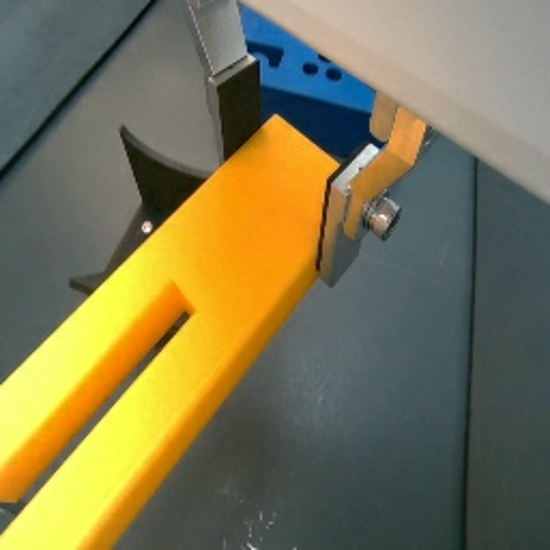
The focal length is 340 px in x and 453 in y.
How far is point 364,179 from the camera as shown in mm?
105

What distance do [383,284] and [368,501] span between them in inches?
5.59

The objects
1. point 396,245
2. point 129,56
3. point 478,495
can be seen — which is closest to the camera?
point 478,495

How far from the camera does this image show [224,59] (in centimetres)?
13.8

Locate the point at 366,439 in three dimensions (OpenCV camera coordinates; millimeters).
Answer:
(75, 95, 257)

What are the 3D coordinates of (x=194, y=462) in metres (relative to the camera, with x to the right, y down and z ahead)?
(-0.056, 0.105, 0.249)

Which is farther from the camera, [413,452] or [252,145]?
[413,452]

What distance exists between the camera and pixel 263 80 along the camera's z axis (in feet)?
1.18

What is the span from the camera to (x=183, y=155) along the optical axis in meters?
0.38

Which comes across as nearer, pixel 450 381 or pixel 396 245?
pixel 450 381

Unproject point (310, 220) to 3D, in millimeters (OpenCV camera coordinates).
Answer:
(17, -17, 137)

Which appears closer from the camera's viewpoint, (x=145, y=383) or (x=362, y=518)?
(x=145, y=383)

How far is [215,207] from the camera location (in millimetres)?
140

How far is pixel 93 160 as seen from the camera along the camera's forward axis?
0.38 meters

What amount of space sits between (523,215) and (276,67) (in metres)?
0.28

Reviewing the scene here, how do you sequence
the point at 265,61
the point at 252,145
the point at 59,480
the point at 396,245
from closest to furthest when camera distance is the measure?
1. the point at 59,480
2. the point at 252,145
3. the point at 396,245
4. the point at 265,61

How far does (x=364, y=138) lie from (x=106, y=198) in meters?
0.28

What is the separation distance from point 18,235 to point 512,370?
45.1 centimetres

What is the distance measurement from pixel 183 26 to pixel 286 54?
206mm

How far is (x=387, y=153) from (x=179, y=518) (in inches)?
9.00

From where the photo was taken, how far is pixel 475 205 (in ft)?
1.16

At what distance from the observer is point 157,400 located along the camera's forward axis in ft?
0.36

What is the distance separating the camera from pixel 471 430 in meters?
0.25
